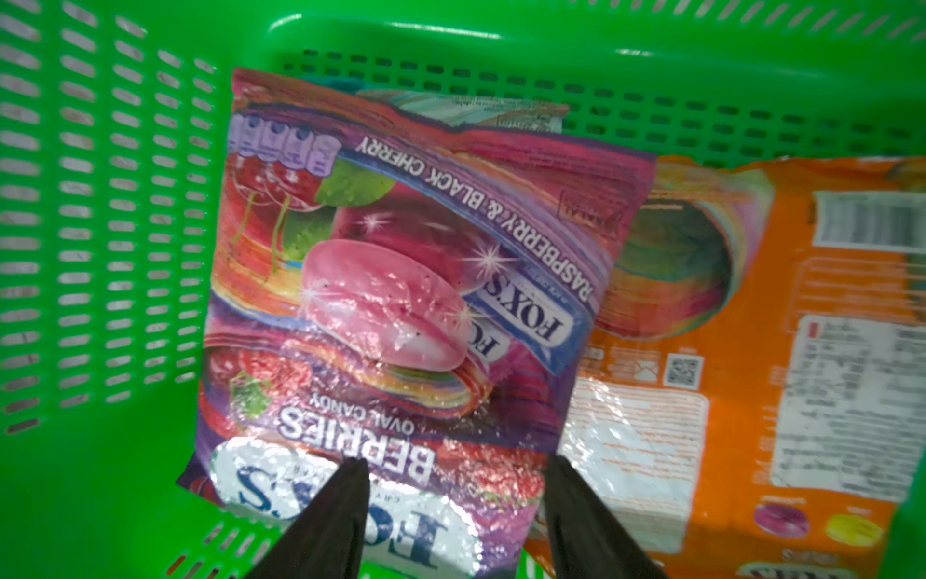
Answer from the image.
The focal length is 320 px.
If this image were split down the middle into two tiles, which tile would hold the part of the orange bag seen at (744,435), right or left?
Right
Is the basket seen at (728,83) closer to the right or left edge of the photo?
Right
